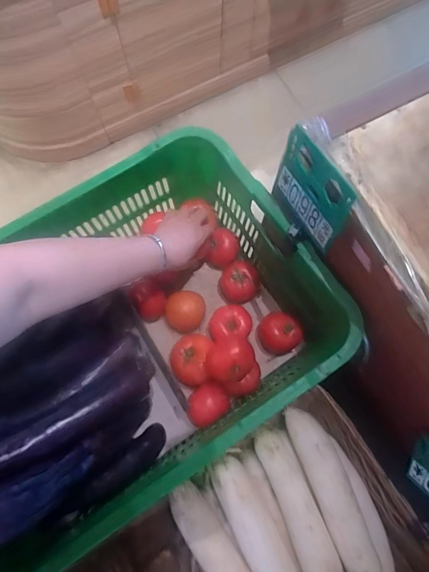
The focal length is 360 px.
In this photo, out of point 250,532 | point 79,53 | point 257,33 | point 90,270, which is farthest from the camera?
point 257,33

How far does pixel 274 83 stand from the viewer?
1530 millimetres

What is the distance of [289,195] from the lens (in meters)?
0.450

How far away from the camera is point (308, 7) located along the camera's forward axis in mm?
1317

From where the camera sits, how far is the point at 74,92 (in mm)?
1165

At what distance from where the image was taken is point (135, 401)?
538 mm

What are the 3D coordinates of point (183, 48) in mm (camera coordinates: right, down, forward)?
(-106, -814, 1230)

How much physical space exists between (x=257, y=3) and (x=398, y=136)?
43.03 inches

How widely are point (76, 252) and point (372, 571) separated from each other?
0.559 m

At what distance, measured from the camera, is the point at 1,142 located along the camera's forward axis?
4.357 ft

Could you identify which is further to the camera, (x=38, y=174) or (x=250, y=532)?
(x=38, y=174)

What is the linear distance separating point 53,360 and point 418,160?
1.803ft

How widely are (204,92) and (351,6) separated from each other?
65.6cm

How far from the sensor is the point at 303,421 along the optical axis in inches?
21.36

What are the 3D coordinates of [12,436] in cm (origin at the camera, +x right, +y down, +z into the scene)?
(-25.7, 19.1, 45.7)

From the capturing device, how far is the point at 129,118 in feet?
4.490

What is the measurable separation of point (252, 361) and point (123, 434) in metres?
0.220

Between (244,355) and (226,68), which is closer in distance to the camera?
(244,355)

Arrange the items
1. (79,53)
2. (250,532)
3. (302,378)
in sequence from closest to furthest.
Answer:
(302,378)
(250,532)
(79,53)

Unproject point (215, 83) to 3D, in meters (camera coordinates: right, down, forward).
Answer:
(0.005, -0.808, 1.429)

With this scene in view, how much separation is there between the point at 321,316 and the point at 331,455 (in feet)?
0.653

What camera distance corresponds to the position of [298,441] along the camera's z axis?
1.728 feet

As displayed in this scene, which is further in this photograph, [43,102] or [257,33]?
[257,33]
